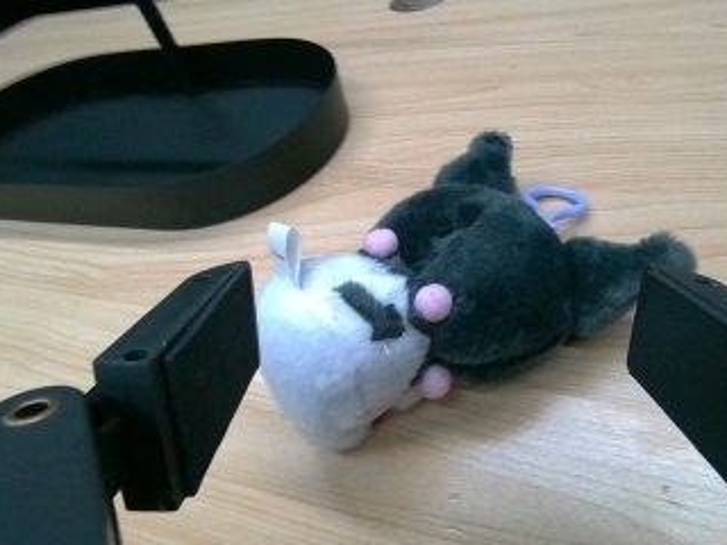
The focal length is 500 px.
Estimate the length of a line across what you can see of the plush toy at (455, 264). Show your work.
Physical size ≈ 6.5 cm
Opposite edges: (422, 191), (505, 375)
Apparent size = √((505 − 422)² + (375 − 191)²) = 202 px
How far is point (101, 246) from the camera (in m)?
0.260
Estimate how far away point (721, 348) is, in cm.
7.4
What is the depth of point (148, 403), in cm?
6.4
